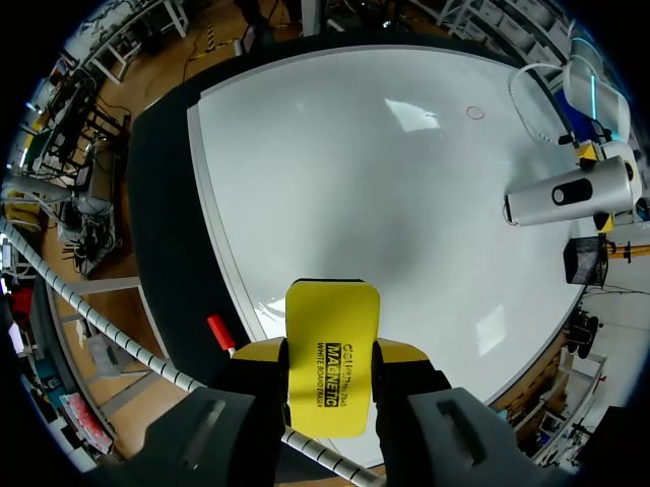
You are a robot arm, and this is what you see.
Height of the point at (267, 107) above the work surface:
0.000 m
